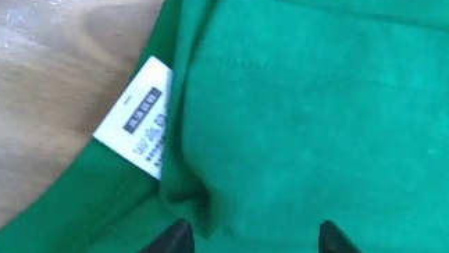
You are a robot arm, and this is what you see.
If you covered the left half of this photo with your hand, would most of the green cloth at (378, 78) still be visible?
yes

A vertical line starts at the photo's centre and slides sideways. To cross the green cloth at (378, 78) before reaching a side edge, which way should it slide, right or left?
right

